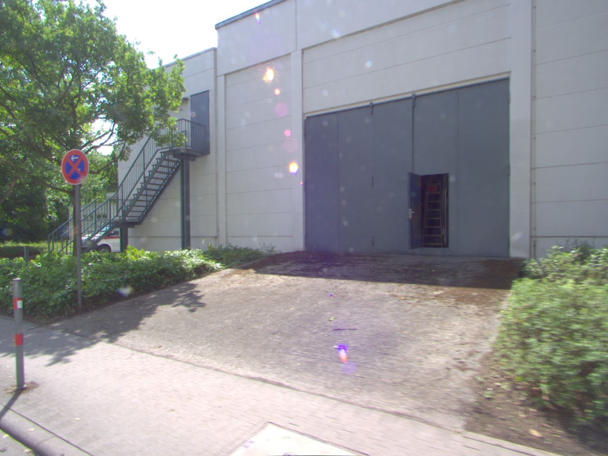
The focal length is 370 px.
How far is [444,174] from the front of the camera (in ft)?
31.3

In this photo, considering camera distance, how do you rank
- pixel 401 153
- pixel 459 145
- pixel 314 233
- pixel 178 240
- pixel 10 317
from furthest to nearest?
pixel 178 240 > pixel 314 233 > pixel 401 153 > pixel 459 145 > pixel 10 317

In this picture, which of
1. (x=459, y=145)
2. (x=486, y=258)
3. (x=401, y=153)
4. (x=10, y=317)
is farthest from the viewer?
(x=401, y=153)

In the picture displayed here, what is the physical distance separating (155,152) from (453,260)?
41.8ft

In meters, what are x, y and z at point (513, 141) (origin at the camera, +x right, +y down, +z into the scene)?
(4.89, -1.93, 8.63)

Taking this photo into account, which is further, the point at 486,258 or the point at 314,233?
the point at 314,233

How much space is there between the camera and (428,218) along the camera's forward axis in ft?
38.4

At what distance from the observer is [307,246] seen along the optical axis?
1188 cm

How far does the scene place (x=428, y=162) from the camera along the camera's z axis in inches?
386

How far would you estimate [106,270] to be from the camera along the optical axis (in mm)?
7807

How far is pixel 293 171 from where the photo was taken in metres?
12.1

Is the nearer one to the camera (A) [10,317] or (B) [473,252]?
(A) [10,317]

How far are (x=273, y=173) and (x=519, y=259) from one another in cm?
776

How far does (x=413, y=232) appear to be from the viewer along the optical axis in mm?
9381

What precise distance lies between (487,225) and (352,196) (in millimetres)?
3762

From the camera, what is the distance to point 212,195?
14021mm

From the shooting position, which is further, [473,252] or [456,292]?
[473,252]

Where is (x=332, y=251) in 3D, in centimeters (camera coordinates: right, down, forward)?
(88, 70, 1144)

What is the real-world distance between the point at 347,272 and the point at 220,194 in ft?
24.4

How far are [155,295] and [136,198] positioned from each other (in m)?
10.5

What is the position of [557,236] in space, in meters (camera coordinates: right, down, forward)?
(5.68, 0.18, 8.20)

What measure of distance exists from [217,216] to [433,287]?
948 cm

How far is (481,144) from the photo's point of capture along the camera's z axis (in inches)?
359
